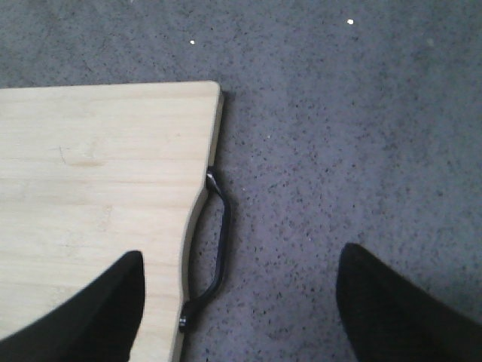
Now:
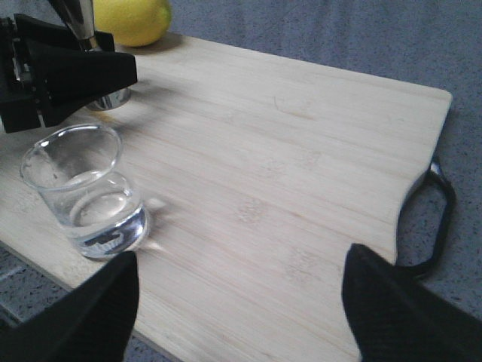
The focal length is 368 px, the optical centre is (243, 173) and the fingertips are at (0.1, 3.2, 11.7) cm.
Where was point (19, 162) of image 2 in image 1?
out of view
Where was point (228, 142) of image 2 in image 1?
[24, 226]
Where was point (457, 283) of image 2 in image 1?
[241, 288]
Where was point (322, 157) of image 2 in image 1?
[114, 210]
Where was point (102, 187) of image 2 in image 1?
out of view
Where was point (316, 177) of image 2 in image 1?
[111, 238]
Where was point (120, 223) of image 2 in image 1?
out of view
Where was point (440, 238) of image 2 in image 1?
[223, 252]
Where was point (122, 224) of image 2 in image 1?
out of view
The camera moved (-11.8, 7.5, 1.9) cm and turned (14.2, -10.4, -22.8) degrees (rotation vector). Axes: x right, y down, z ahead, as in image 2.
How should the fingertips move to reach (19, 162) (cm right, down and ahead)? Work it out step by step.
Same point in image 1: out of view, so can't triangulate
Depth ≈ 28.1 cm
Right of the camera = (x − centre x) × depth ÷ focal length = (19 − 243) × 28.1 ÷ 368 = -17.1 cm
Down from the camera = (y − centre y) × depth ÷ focal length = (162 − 173) × 28.1 ÷ 368 = -0.8 cm
Offset = (right, down, depth) − fingertips = (-17.1, -0.8, 28.1) − (0.1, 3.2, 11.7) = (-17.2, -4.0, 16.4) cm
Would closing now pinch that exact spot? no
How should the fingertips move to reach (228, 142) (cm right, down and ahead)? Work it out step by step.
Same point in image 1: (24, 226)
Lens distortion: small
Corrected for the turn = (24, 226) rotated by (-14.2, 10.4, 22.8) degrees = (79, 238)
Disparity in x = 79 − 228 = -149 px
Pixels from centre = 79 − 243 = -164 px
Depth = (focal length × move right − pixels from centre × move ahead) ÷ disparity = (368 × (-11.8) − (-164) × 1.9) ÷ (-149) = (-4342.4 − (-311.6)) ÷ (-149) = -4030.8 ÷ (-149) = 27.1 cm
Right of the camera = (x − centre x) × depth ÷ focal length = (228 − 243) × 27.1 ÷ 368 = -1.1 cm
Down from the camera = (y − centre y) × depth ÷ focal length = (142 − 173) × 27.1 ÷ 368 = -2.3 cm
Offset = (right, down, depth) − fingertips = (-1.1, -2.3, 27.1) − (0.1, 3.2, 11.7) = (-1.2, -5.5, 15.4) cm
Would closing now pinch that exact spot? no
